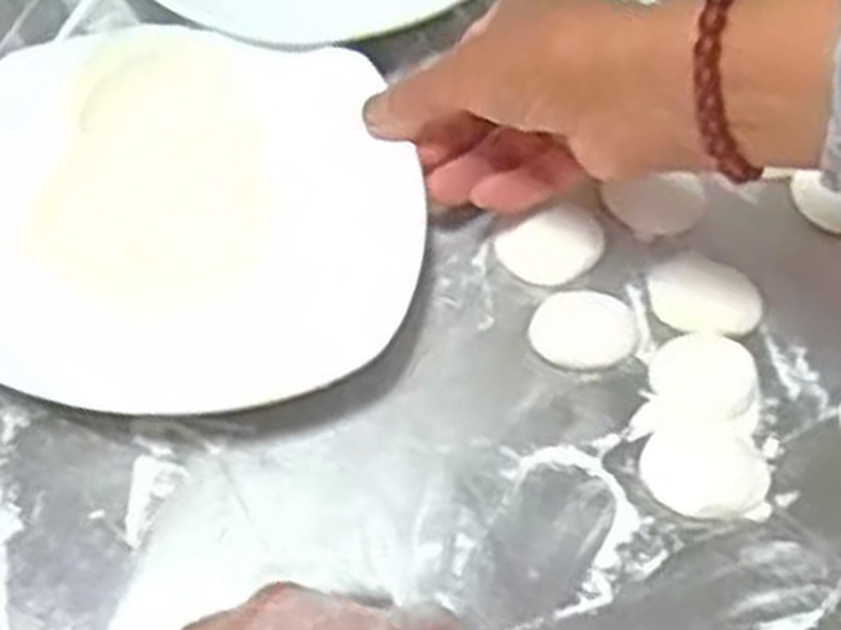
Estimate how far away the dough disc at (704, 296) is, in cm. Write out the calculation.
Opposite edges: (647, 297), (762, 298)
True size ≈ 4.3 cm
Apparent size = sqrt((762 - 647)^2 + (298 - 297)^2) = 115 px
Focal length ≈ 1310 px
Distance = focal length * true size / apparent size = 1310 * 4.3 / 115 = 49.0 cm
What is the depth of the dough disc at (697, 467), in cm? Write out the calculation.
Opposite edges: (639, 473), (770, 473)
True size ≈ 4.5 cm
Apparent size = 770 - 639 = 131 px
Distance = focal length * true size / apparent size = 1310 * 4.5 / 131 = 45.0 cm
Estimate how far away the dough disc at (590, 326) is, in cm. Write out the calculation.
Opposite edges: (527, 331), (638, 331)
True size ≈ 4.1 cm
Apparent size = 638 - 527 = 111 px
Distance = focal length * true size / apparent size = 1310 * 4.1 / 111 = 48.4 cm
